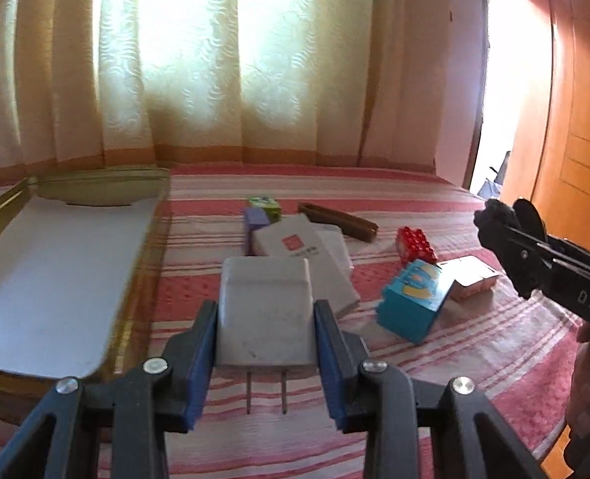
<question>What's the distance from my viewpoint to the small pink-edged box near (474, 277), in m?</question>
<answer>0.251 metres</answer>
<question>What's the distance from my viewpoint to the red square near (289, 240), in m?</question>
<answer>0.203 metres</answer>
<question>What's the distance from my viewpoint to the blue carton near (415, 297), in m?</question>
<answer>0.192 metres</answer>
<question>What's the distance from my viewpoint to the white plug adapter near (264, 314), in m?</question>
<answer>0.107 metres</answer>
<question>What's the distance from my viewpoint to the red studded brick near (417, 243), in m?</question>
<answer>0.296 metres</answer>
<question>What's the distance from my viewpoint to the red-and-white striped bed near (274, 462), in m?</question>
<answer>0.111 metres</answer>
